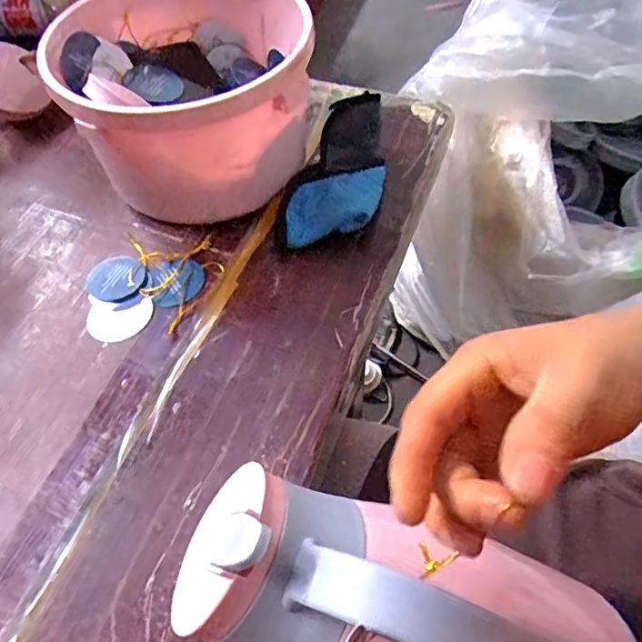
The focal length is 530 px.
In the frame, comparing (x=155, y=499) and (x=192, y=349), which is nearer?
(x=155, y=499)

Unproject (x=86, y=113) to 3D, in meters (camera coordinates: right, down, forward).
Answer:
(-0.171, -0.151, 0.389)

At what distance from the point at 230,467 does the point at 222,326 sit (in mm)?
121

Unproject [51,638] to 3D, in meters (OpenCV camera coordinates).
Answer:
(-0.159, 0.188, 0.315)

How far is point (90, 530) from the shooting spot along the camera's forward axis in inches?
13.79

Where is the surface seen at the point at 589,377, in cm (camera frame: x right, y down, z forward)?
(10.1, 2.1, 20.0)

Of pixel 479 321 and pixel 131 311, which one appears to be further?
pixel 479 321

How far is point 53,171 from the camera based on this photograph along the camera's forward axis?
541mm

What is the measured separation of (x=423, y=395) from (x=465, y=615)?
0.297ft

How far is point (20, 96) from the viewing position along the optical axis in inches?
22.97

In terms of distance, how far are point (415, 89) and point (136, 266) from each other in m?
0.37

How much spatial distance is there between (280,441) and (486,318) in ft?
1.17

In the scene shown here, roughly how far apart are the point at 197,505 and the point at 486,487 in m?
0.23

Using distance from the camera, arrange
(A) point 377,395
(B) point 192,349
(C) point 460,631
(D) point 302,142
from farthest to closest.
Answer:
(A) point 377,395
(D) point 302,142
(B) point 192,349
(C) point 460,631

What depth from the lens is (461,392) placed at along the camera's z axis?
0.21 metres

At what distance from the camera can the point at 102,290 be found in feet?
1.51

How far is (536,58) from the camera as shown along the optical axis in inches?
22.14

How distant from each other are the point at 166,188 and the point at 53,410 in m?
0.20

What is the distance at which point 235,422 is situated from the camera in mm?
390

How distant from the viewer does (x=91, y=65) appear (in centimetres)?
46.6

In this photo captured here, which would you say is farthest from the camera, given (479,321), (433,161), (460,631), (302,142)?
(479,321)

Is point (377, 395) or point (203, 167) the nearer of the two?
point (203, 167)

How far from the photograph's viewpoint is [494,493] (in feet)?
0.61
